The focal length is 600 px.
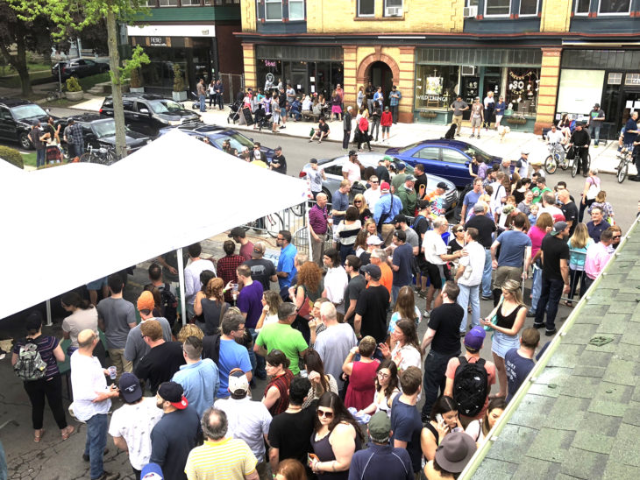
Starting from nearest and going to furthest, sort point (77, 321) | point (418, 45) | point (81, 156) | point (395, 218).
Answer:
1. point (77, 321)
2. point (395, 218)
3. point (81, 156)
4. point (418, 45)

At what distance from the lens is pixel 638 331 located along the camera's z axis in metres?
4.09

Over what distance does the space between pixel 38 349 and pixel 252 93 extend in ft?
82.1

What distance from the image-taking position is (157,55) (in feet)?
128

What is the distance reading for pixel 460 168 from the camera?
16625 mm

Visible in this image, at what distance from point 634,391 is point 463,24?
83.9 ft

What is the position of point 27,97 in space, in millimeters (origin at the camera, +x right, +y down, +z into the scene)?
(-18734, -9128, 38188)

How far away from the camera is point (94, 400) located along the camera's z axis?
6398 mm

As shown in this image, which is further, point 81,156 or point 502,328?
point 81,156

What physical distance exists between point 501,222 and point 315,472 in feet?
25.5

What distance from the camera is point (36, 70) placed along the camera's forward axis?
5056cm

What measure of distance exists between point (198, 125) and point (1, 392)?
44.9ft

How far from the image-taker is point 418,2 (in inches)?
1058

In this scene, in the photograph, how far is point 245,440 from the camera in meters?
5.64

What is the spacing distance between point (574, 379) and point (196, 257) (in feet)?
22.0

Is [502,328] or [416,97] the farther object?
[416,97]

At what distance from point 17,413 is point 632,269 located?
24.9ft

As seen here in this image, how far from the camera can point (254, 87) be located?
111 ft

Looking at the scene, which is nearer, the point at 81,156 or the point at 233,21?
the point at 81,156

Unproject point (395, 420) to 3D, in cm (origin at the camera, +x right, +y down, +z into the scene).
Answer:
(70, 166, 548)

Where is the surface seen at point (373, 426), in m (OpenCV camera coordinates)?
(0.42, 1.46, 4.67)

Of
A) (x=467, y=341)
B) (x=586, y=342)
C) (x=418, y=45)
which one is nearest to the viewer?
(x=586, y=342)

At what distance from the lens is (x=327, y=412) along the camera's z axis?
5.19 metres
